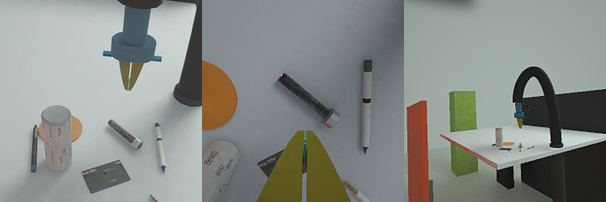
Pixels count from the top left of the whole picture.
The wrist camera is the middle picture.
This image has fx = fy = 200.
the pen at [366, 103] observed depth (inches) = 10.2
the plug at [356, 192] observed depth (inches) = 12.5
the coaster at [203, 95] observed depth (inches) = 10.4
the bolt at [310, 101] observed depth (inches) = 9.9
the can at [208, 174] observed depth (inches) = 8.9
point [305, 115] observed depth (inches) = 10.9
